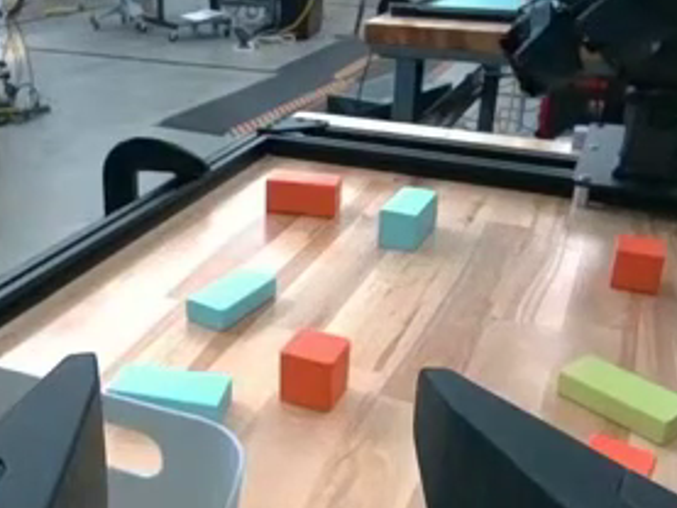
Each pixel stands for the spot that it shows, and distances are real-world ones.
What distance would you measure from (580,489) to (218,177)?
685 mm

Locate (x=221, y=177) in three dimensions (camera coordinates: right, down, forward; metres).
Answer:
(-0.112, -0.072, 0.740)

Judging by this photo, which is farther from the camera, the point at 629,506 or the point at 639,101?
the point at 639,101

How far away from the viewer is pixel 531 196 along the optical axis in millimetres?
747

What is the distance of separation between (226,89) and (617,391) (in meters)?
4.226

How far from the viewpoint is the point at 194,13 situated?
17.060 feet

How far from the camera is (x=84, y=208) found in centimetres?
285.2

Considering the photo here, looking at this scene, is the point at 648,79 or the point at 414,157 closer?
the point at 648,79

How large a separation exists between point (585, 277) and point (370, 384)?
22.1 centimetres

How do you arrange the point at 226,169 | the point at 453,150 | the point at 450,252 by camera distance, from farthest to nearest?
the point at 453,150 > the point at 226,169 > the point at 450,252

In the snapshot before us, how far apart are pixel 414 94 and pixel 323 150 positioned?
3.428 ft

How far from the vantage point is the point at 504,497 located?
76 mm

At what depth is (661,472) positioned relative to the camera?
1.286 ft

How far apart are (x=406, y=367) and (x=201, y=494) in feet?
0.684

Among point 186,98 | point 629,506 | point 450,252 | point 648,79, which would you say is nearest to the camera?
point 629,506

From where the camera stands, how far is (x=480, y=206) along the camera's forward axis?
0.716m

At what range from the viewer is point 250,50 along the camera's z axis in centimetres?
544.2

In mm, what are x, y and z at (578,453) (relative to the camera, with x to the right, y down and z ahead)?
(22, 19, 76)

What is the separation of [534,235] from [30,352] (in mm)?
403

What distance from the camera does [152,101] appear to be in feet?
13.866

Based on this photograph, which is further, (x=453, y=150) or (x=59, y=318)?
(x=453, y=150)

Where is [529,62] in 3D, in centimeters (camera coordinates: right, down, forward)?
(13.4, -13.7, 58.9)

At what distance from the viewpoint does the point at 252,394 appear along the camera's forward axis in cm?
43.2
